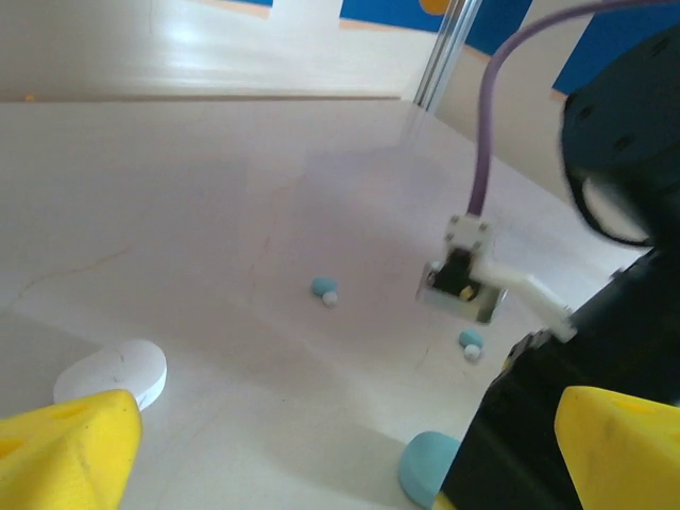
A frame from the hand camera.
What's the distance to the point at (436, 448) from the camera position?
Approximately 25.9cm
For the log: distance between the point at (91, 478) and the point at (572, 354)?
Approximately 16.1cm
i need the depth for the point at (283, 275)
Approximately 37.1cm
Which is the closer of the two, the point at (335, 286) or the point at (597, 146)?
The point at (597, 146)
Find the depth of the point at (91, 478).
Approximately 7.8cm
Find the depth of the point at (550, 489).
Approximately 14.9cm
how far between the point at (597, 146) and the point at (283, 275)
Approximately 27.4cm
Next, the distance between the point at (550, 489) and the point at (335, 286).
Approximately 23.3cm
